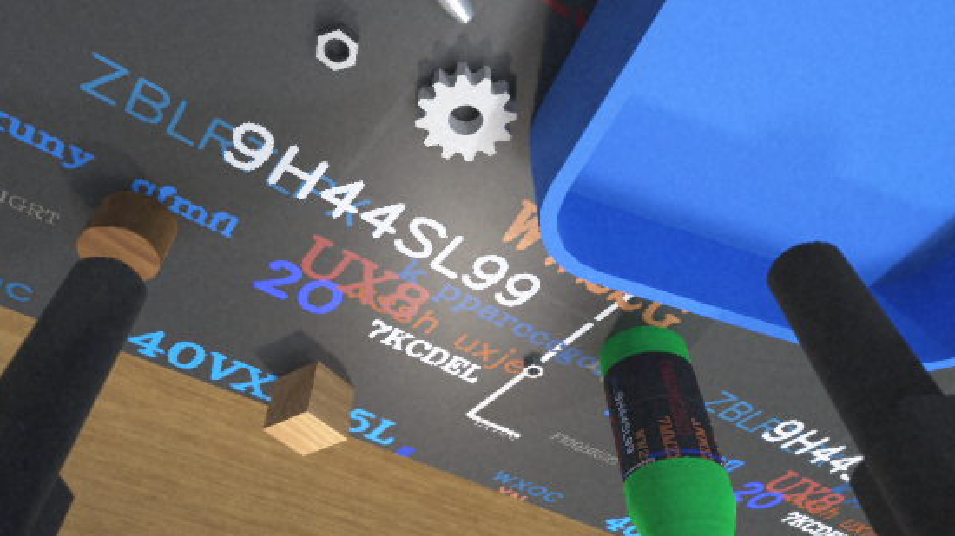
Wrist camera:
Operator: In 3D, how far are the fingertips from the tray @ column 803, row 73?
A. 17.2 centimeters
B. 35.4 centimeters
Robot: A
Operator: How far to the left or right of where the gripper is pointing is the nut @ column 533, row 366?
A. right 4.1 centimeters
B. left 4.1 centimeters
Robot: A
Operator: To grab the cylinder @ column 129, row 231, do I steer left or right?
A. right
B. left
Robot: B
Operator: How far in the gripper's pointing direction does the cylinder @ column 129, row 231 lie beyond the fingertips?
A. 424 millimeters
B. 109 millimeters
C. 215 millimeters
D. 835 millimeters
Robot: B
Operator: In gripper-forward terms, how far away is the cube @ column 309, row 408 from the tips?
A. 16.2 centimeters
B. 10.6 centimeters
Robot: B
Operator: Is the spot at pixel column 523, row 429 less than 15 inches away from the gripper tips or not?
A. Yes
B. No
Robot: A
